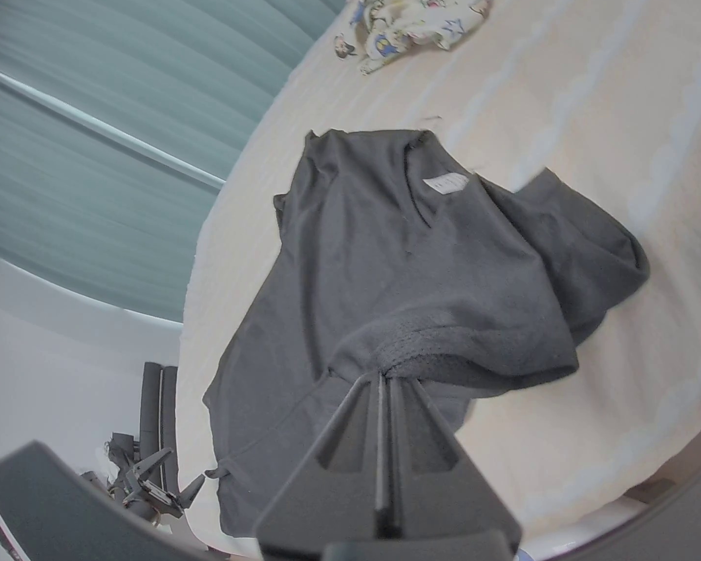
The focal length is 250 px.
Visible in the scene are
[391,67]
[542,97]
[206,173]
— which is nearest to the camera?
[542,97]

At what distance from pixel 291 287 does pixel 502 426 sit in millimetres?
252

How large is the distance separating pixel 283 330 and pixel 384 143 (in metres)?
0.235

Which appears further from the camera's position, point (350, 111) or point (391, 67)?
point (350, 111)

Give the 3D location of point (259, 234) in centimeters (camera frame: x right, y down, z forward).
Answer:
(-18.2, -8.6, 48.5)

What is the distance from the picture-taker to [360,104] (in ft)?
1.035

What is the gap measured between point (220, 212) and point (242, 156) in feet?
1.066

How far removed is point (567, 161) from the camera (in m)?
0.107

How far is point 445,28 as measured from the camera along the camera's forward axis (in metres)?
0.168

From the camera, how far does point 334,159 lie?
28.5 centimetres

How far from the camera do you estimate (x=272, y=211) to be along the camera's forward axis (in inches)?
18.14

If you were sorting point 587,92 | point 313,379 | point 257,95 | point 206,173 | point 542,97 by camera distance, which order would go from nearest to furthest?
point 587,92 → point 542,97 → point 313,379 → point 257,95 → point 206,173

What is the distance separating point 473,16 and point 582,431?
0.359 meters

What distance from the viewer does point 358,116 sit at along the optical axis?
30.8 cm

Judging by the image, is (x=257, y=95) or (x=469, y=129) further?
(x=257, y=95)

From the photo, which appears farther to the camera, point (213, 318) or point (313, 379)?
point (213, 318)

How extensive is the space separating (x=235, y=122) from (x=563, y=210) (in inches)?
67.88

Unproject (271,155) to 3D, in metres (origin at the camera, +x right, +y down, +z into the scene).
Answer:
(-0.220, -0.328, 0.620)

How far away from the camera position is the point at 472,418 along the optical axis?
125 mm

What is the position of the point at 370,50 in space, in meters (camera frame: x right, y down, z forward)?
(0.021, -0.326, 0.273)

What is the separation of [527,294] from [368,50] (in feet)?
1.276

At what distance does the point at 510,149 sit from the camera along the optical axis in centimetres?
13.7

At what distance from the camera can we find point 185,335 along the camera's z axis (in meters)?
0.960
